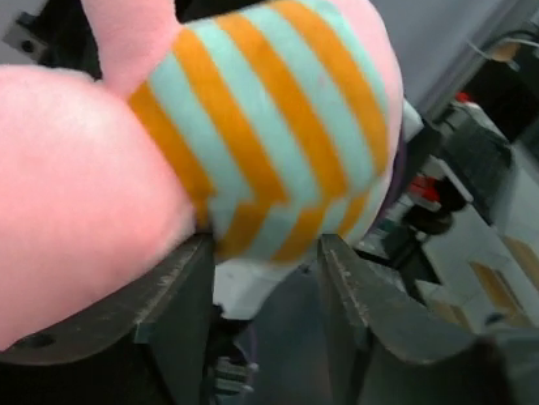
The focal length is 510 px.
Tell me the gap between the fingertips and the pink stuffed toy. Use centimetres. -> 6.5 cm, roughly.
